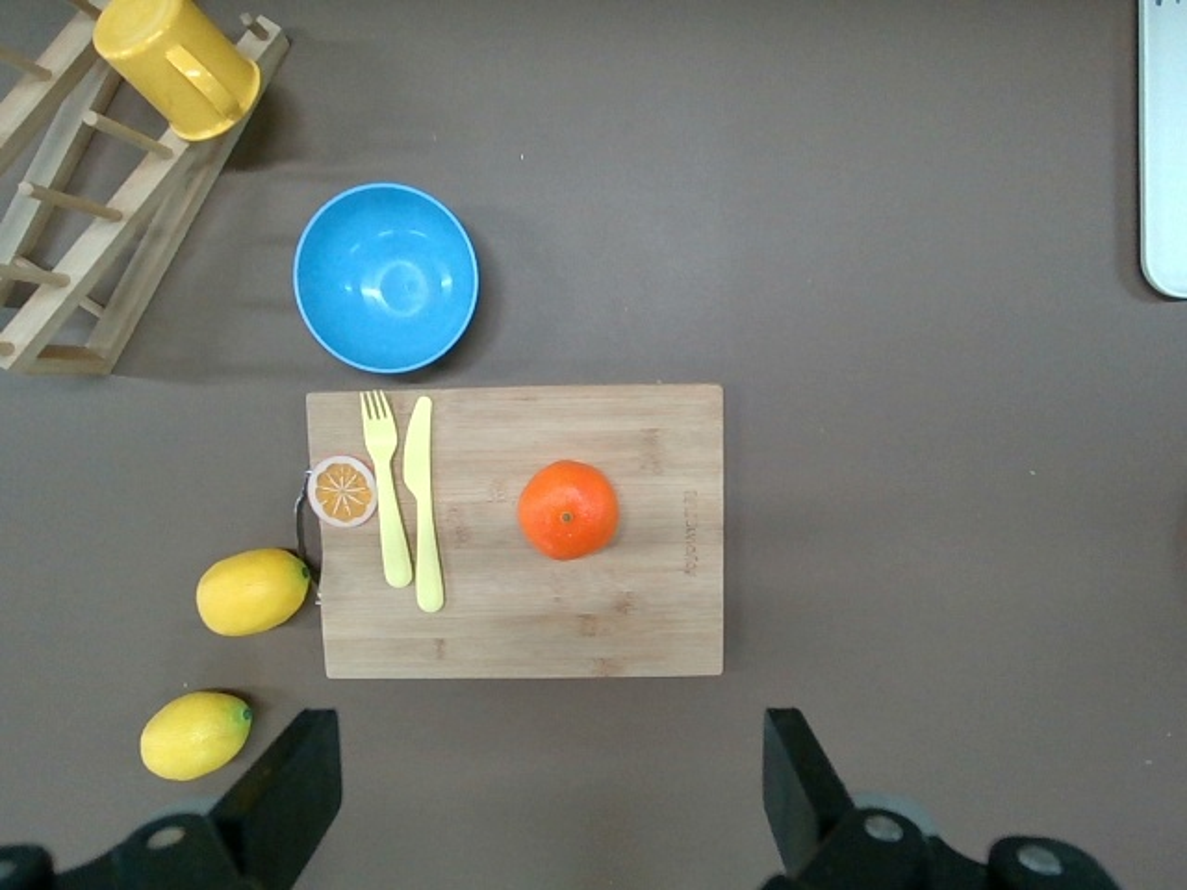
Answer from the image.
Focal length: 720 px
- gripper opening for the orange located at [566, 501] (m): 0.073
